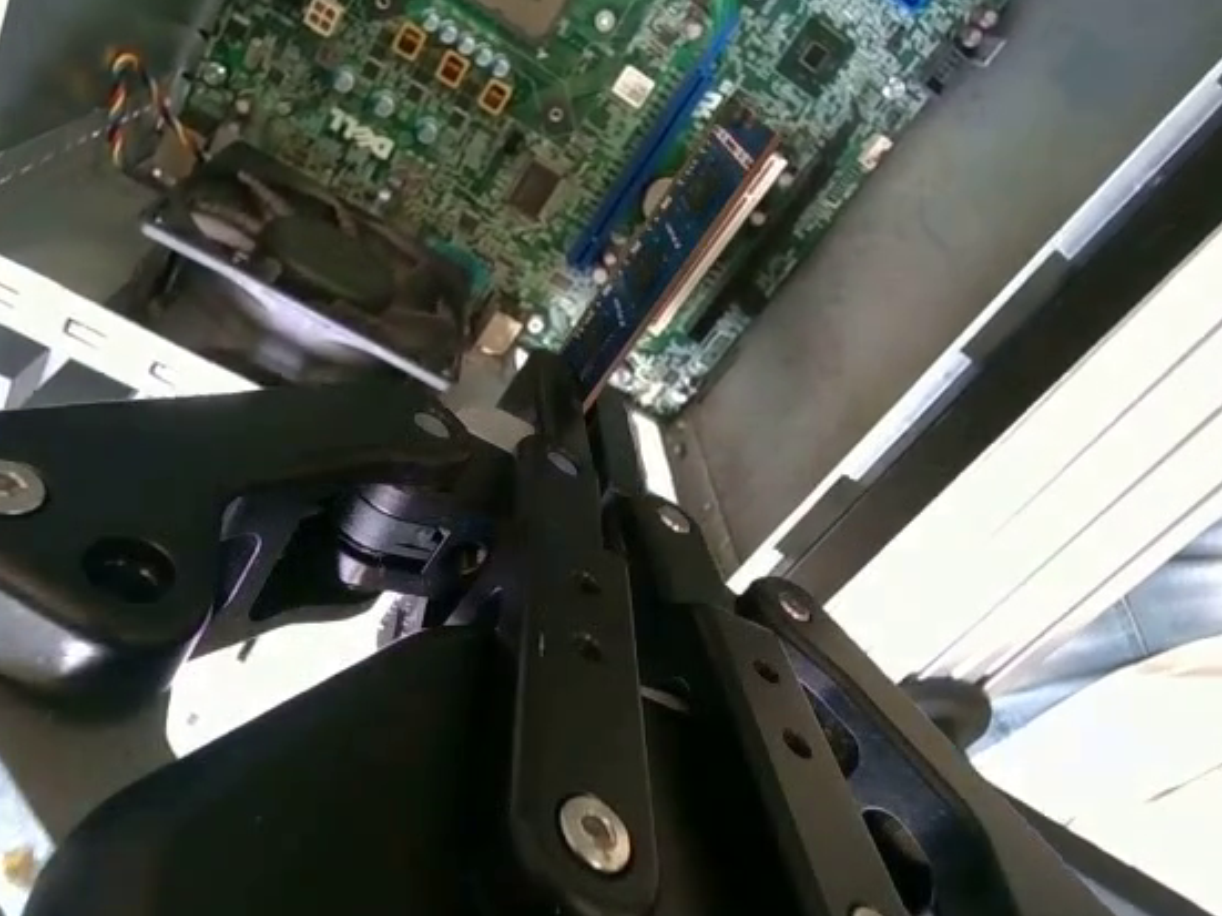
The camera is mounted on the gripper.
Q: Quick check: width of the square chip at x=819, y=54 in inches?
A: It measures about 0.8 inches.
